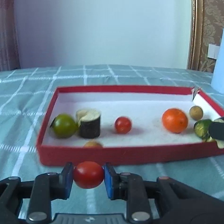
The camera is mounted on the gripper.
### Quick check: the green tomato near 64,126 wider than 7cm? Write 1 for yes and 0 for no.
0

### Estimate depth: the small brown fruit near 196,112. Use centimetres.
Relative to the camera, the small brown fruit near 196,112 sits at a depth of 29.1cm.

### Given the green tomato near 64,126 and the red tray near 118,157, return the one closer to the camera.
Depth-wise, of the green tomato near 64,126 and the red tray near 118,157, the nearer is the red tray.

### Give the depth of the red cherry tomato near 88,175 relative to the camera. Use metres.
In camera coordinates, the red cherry tomato near 88,175 has a depth of 0.139m.

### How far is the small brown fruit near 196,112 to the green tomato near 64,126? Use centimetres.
The vector from the small brown fruit near 196,112 to the green tomato near 64,126 has a length of 24.4cm.

